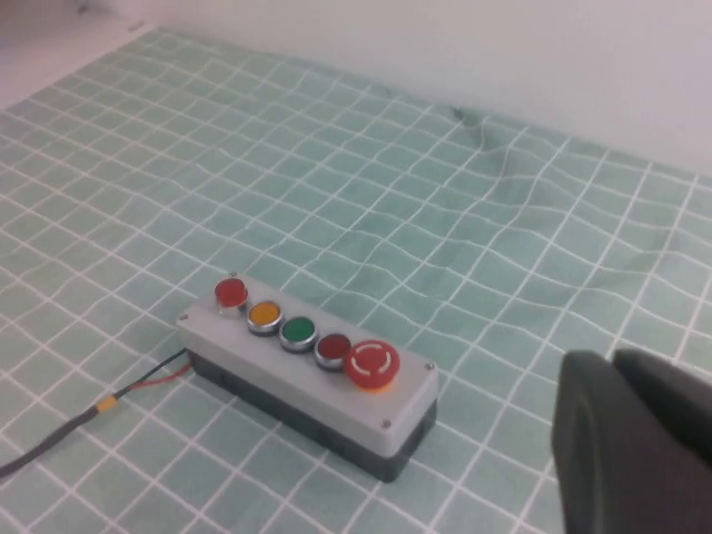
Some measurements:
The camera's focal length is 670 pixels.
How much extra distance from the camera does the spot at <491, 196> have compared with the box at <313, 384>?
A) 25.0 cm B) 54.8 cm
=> A)
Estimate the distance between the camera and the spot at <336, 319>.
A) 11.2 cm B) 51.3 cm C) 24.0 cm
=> B)
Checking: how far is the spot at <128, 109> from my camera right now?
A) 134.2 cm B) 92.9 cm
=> B)
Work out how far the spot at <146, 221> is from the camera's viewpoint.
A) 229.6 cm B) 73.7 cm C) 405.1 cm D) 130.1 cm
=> B)
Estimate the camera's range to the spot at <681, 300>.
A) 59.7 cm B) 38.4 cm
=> A)
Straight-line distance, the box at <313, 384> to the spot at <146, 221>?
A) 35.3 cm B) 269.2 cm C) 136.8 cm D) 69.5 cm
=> A)
